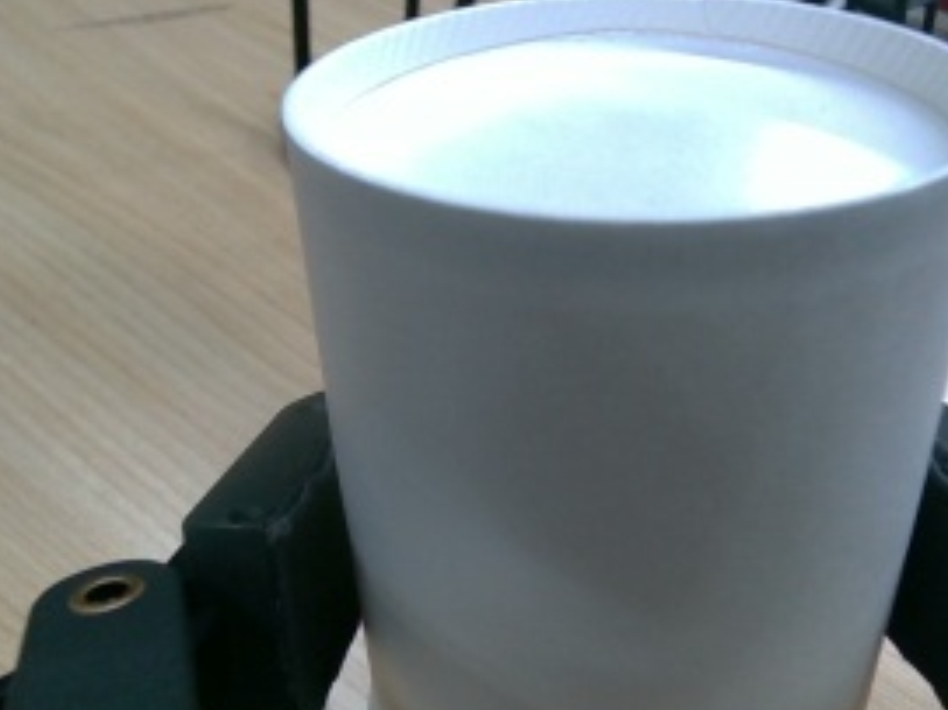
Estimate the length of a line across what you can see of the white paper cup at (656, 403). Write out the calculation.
Actual size ≈ 4.9 cm
Edge pixels: (330, 403), (939, 403)
Apparent size = 939 - 330 = 609 px
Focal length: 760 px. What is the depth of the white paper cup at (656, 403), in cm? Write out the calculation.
Distance from the camera = focal length × actual size / apparent size = 760 × 4.9 / 609 = 6.1 cm
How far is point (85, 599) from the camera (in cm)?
6.2
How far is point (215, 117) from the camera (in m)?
0.311
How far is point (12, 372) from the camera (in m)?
0.197
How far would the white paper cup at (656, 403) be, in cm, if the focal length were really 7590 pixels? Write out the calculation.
Distance from the camera = focal length × actual size / apparent size = 7590 × 4.9 / 609 = 61.1 cm
